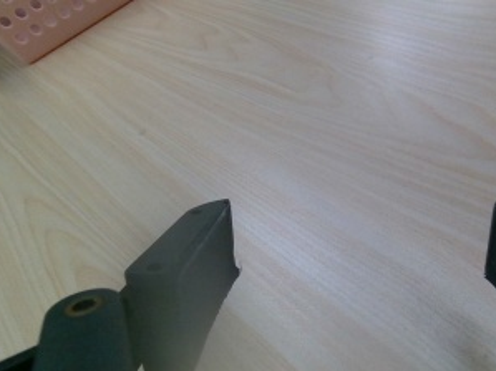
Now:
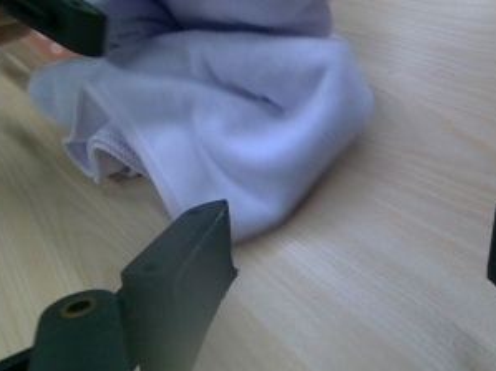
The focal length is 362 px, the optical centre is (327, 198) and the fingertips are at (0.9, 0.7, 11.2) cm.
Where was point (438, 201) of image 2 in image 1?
[420, 187]
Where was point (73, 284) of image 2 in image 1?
[42, 283]
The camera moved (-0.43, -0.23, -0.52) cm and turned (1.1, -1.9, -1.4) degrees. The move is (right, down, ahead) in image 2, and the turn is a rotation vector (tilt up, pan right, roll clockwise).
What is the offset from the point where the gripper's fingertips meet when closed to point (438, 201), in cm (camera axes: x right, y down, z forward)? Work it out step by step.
Match in image 1: (420, 187)
Lens distortion: small
Corrected for the turn = (420, 187) rotated by (-1.1, 1.9, 1.4) degrees = (433, 196)
Disparity in x = 433 - 438 = -5 px, too small to triangulate
Depth ~ 17.8 cm
Right of the camera = (x - centre x) * depth / focal length = (438 - 327) * 17.8 / 362 = 5.5 cm
Down from the camera = (y - centre y) * depth / focal length = (201 - 198) * 17.8 / 362 = 0.1 cm
From the fingertips = (right, down, depth) - fingertips = (5.5, 0.1, 17.8) - (0.9, 0.7, 11.2) = (4.6, -0.6, 6.6) cm
Between the fingers? no
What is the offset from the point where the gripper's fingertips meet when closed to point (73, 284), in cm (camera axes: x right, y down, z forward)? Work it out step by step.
Match in image 1: (42, 283)
Lens distortion: small
Corrected for the turn = (42, 283) rotated by (-1.1, 1.9, 1.4) degrees = (58, 281)
Disparity in x = 58 - 73 = -15 px
Pixels from centre = 58 - 327 = -269 px
Depth = (focal length * move right - pixels from centre * move ahead) / disparity = (362 * (-0.43) - (-269) * (-0.52)) / (-15) = (-155.66 - 139.88) / (-15) = -295.54 / (-15) = 19.7 cm
Right of the camera ~ -14.0 cm
Down from the camera ~ 4.7 cm
From the fingertips = (right, down, depth) - fingertips = (-14.0, 4.7, 19.7) - (0.9, 0.7, 11.2) = (-14.9, 4.0, 8.5) cm
Between the fingers? no
